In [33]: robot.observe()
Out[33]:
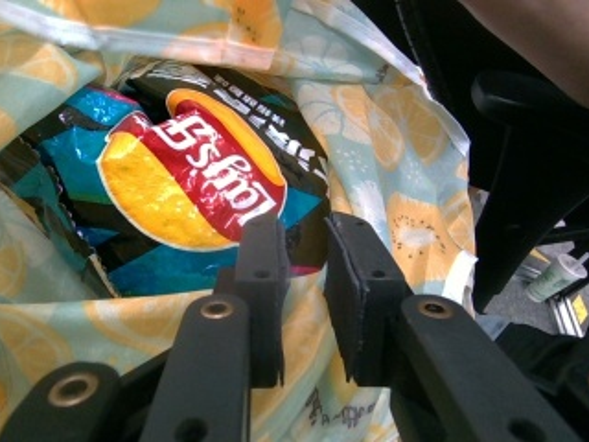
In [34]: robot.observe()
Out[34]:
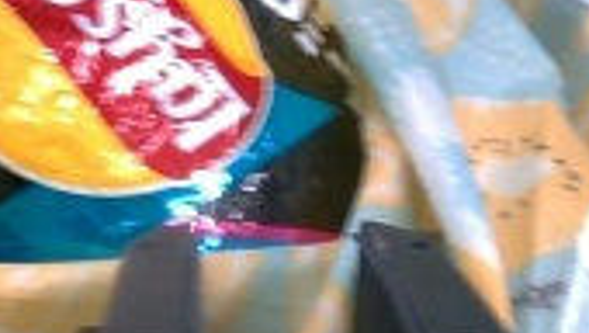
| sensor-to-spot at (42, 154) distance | 96 mm. |
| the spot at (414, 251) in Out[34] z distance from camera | 95 mm. |
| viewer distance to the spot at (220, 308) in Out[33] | 71 mm. |
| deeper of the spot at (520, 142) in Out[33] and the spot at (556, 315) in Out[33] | The spot at (556, 315) in Out[33]. |
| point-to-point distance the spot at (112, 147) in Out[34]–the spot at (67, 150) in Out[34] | 6 mm. |
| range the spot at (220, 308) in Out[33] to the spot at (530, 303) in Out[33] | 1493 mm. |
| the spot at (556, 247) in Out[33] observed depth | 1371 mm. |
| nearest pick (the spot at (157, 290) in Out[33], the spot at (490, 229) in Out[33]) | The spot at (157, 290) in Out[33]. |
